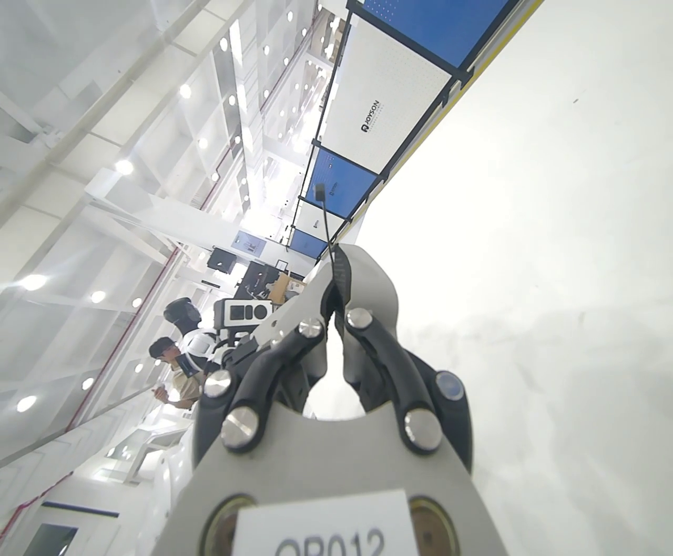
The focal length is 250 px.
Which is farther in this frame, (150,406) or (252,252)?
(150,406)

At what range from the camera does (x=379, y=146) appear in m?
2.894

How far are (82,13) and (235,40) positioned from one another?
3.129 m

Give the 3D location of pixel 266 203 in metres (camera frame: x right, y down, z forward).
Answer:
(-2.446, -2.035, 7.826)

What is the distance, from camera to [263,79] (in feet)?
24.524

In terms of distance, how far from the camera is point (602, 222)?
0.143 meters

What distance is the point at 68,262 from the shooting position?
16.605 ft

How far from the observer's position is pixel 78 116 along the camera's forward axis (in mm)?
4922

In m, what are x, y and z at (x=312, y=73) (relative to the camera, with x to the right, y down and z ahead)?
(-0.990, -6.470, 7.998)

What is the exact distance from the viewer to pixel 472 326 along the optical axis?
0.201 m

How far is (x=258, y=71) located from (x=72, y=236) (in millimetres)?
6664

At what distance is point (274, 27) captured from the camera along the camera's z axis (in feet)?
23.703

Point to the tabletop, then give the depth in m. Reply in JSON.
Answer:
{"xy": [551, 209], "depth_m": 0.176}

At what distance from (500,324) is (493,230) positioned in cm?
9.1

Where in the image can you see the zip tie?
(326, 224)

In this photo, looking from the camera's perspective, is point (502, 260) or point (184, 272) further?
point (184, 272)

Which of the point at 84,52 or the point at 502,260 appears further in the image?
the point at 84,52

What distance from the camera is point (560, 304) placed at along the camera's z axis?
0.146 meters

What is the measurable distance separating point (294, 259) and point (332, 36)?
7.930 metres
